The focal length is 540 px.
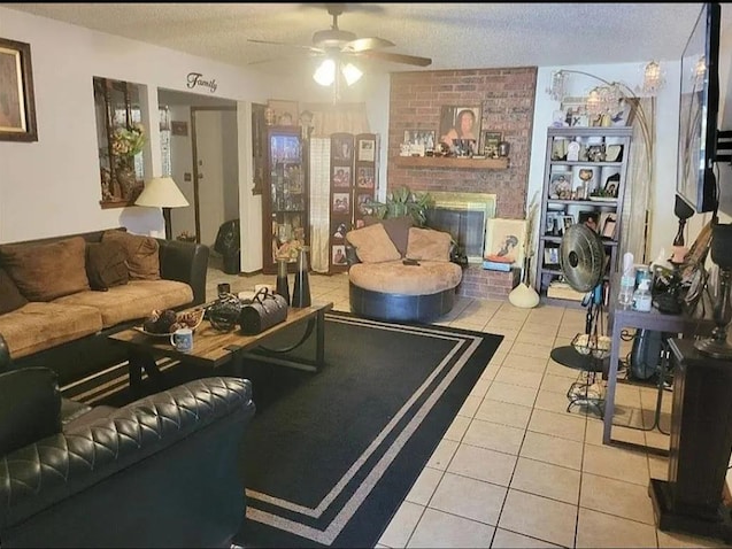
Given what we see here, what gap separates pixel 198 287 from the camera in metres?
4.11

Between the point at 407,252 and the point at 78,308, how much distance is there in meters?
2.84

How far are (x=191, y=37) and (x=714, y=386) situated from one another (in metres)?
4.04

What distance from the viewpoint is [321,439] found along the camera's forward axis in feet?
8.67

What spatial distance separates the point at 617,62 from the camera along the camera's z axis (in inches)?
191

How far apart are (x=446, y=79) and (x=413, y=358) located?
318 centimetres

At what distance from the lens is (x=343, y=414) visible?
9.53 ft

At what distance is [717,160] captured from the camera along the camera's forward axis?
2459mm

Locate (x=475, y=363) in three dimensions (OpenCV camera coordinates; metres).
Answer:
(0.75, 0.61, 3.67)

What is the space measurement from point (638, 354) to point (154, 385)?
9.73ft

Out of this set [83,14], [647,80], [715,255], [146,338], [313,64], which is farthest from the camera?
[313,64]

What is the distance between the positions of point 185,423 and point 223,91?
4417 millimetres

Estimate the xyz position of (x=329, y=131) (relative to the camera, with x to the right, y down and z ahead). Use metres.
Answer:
(-0.42, -1.62, 6.09)

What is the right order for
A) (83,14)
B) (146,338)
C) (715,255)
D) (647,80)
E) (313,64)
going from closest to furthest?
(715,255), (146,338), (83,14), (647,80), (313,64)

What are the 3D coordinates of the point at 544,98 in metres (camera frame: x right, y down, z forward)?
(1.72, -1.70, 5.19)

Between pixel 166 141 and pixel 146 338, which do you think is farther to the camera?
pixel 166 141

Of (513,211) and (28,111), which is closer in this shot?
(28,111)

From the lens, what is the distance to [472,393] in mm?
3212

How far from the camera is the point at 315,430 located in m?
2.72

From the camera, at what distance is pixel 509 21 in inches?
132

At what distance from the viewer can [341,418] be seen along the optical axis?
285cm

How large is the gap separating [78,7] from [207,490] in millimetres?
3037

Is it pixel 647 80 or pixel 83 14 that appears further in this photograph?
pixel 647 80
